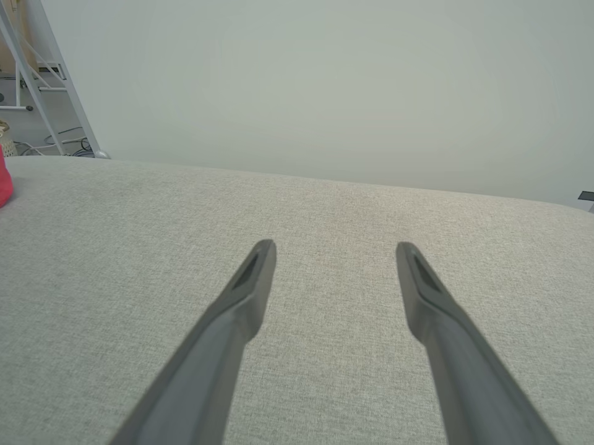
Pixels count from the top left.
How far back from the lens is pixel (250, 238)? 13.1 in
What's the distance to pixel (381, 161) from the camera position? 25.1 in
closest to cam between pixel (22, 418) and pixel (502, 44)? pixel (22, 418)
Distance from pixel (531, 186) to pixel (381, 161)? 12.5 in
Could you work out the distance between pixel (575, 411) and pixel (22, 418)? 14.7 in
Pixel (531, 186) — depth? 23.0 in
